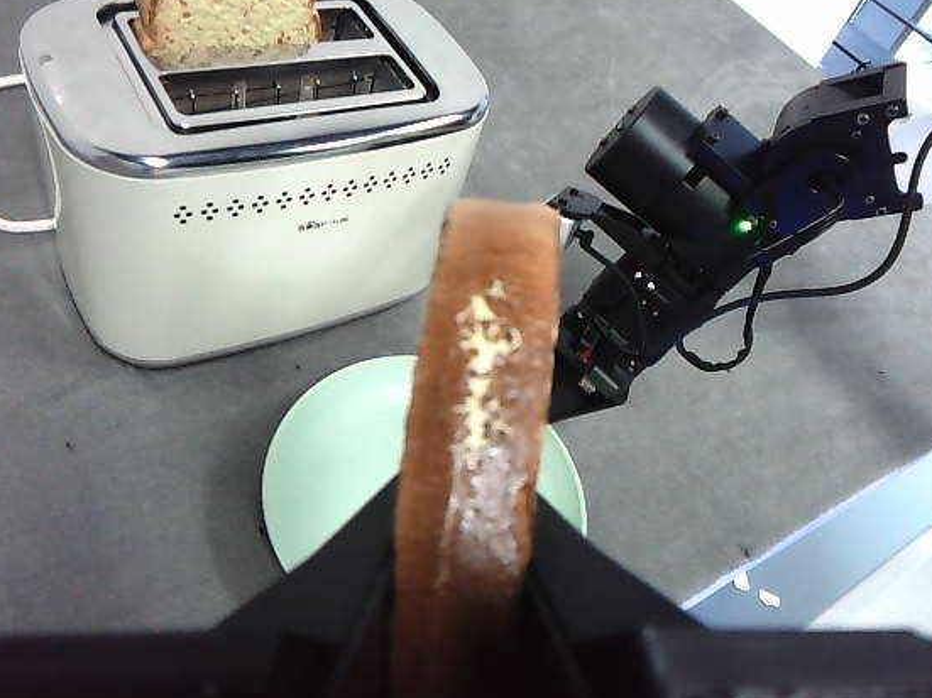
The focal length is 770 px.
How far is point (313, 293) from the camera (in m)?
0.498
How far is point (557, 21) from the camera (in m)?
0.942
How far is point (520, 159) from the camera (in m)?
0.745
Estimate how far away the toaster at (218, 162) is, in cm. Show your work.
Real size ≈ 24.5 cm
Endpoints: (53, 195), (487, 110)
Size in pixels = √((487 - 53)² + (195 - 110)²) = 442 px
Distance from the camera = focal length · real size / size in pixels = 770 · 24.5 / 442 = 42.7 cm
